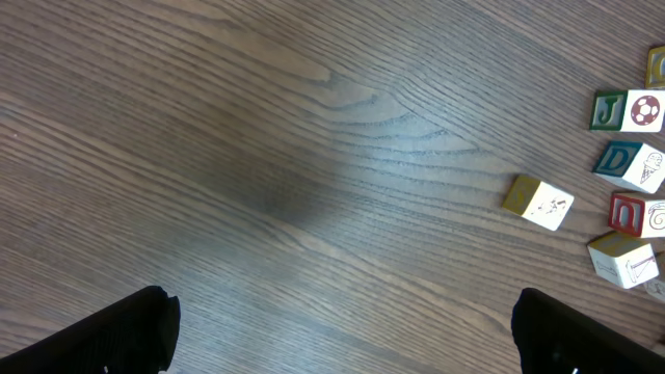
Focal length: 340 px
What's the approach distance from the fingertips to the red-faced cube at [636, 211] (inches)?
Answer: 6.3
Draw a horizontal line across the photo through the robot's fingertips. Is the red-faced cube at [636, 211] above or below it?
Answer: above
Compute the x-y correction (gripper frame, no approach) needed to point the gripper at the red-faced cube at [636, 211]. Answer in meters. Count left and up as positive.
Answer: -0.240, -0.061
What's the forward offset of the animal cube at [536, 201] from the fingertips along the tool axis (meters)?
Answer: 0.150
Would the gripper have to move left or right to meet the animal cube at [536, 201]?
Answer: right
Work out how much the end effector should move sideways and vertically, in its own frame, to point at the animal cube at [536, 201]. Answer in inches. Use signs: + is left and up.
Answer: -6.0, -1.8
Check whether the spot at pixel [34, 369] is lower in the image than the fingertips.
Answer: yes
